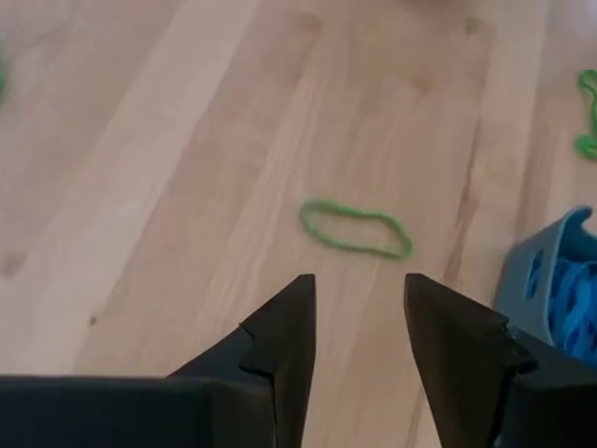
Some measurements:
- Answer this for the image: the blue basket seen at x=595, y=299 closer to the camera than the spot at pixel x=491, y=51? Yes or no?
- Yes.
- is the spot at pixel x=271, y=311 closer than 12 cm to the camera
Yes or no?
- Yes.
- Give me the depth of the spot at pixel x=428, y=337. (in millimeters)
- 88 mm.
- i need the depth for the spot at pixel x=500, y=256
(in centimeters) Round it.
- 28 cm.
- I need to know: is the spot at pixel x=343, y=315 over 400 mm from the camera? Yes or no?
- No.
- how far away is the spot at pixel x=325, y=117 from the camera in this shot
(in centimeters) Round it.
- 28 cm.
